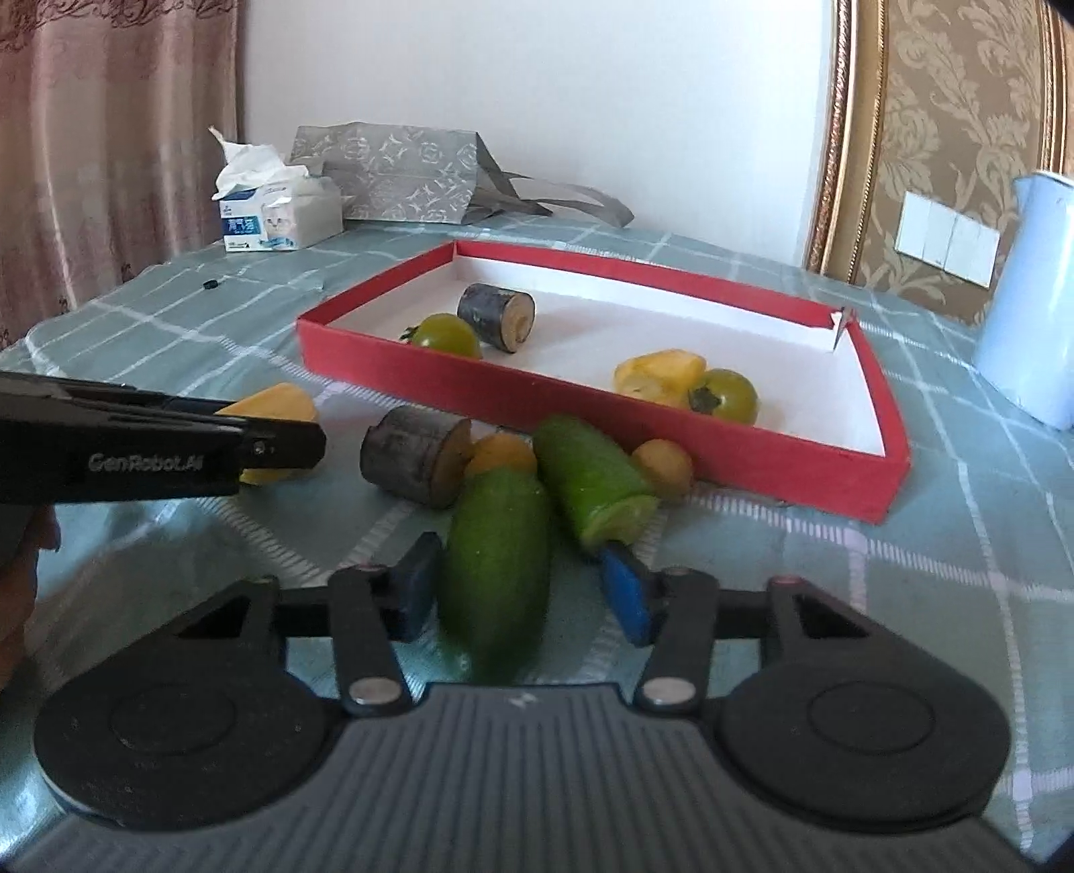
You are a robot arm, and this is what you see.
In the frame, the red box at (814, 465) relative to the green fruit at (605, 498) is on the right.
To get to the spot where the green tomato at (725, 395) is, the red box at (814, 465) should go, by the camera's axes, 3 cm to the left, 3 cm up and 3 cm forward.
